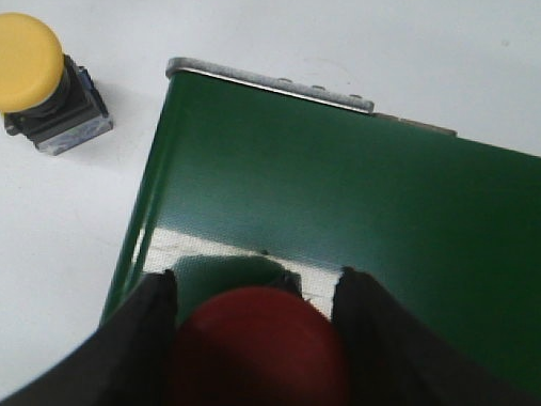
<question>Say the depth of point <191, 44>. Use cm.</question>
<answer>27.2 cm</answer>
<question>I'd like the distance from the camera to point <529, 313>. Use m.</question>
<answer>0.193 m</answer>
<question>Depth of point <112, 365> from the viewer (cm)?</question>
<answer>8.1 cm</answer>
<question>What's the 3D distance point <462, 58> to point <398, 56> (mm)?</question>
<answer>34 mm</answer>
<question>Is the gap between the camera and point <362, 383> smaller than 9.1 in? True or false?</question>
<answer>True</answer>
